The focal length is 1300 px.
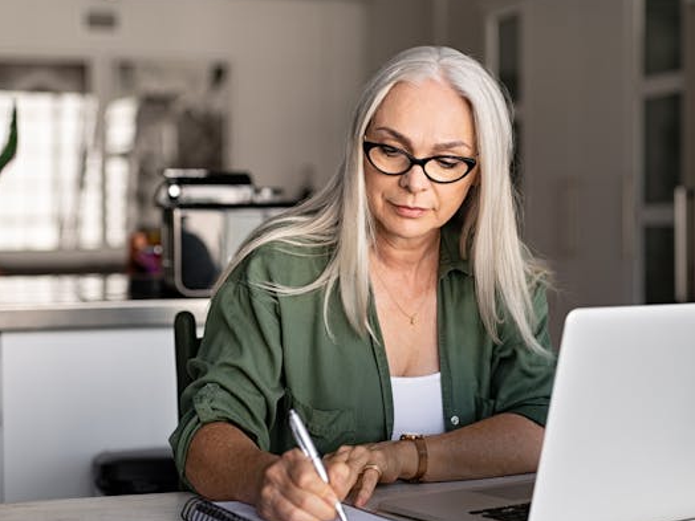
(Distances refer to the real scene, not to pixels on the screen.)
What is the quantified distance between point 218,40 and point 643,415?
8732mm

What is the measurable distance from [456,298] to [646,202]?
390 centimetres

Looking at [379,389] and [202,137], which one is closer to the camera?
[379,389]

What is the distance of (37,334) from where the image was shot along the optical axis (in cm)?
292

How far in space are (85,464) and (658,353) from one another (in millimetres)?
2003

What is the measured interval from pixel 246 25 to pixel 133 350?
7.08 metres

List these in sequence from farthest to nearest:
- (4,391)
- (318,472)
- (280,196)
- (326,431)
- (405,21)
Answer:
(405,21)
(280,196)
(4,391)
(326,431)
(318,472)

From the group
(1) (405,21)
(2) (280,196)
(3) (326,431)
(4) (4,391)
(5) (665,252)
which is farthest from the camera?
(1) (405,21)

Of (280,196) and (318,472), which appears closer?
(318,472)

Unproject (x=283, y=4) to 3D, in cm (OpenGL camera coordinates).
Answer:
(-49, 195, -990)

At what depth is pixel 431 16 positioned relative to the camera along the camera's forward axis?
856cm

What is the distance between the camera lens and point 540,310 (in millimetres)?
1999

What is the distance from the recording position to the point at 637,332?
1.21m

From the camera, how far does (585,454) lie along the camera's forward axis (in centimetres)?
123

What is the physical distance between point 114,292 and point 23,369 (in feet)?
1.58

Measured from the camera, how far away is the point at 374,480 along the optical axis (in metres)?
1.51

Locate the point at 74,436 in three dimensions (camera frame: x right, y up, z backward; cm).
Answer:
(-62, -40, -298)

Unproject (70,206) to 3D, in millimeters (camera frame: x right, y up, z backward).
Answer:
(-2015, 396, -9466)

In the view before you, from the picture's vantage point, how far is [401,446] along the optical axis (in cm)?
166

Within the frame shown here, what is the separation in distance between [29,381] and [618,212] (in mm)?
3548

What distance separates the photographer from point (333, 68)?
32.9 ft

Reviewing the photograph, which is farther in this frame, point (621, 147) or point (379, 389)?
point (621, 147)

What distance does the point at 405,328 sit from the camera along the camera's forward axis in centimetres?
193
